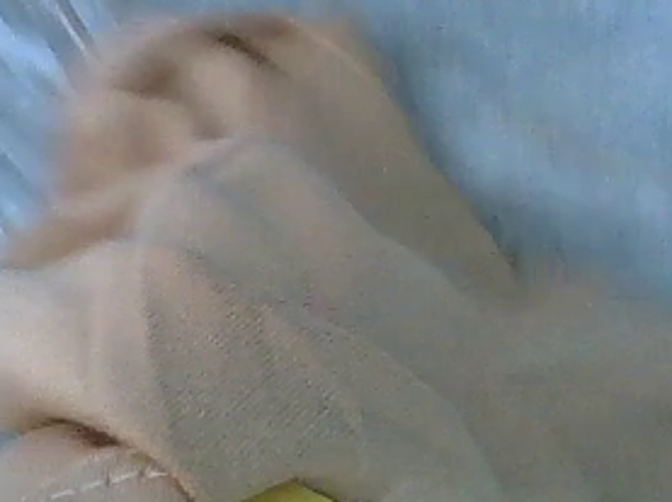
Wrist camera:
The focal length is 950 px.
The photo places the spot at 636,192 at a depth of 25 centimeters.
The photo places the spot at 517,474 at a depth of 23 centimeters.
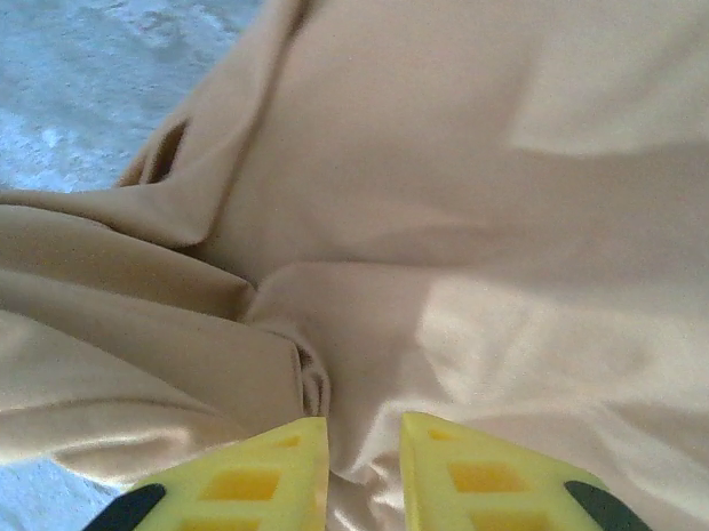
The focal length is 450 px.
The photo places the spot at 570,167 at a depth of 14 centimeters.
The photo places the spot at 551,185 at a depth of 14 centimeters.
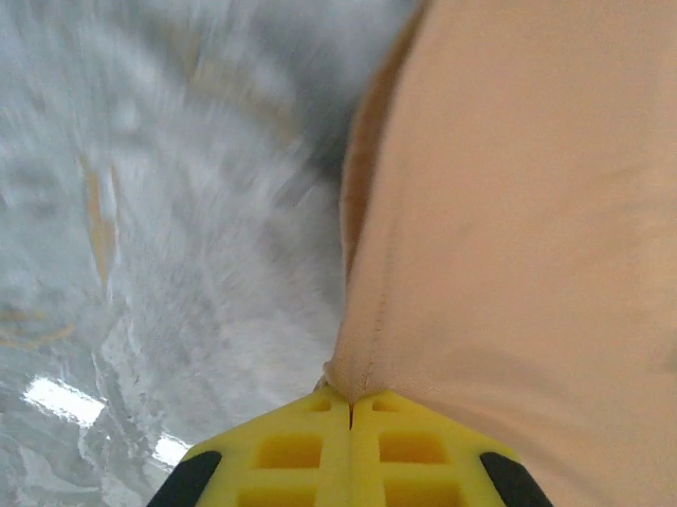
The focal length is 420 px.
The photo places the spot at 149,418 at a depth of 19 centimeters.
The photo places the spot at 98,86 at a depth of 17 centimeters.
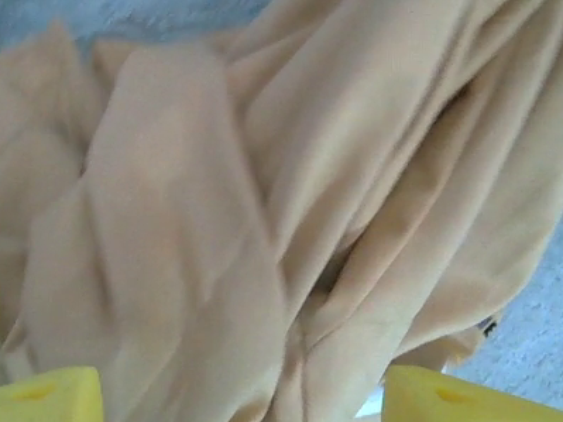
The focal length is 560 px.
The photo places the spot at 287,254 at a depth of 16 centimeters.
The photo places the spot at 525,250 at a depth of 21 centimeters.
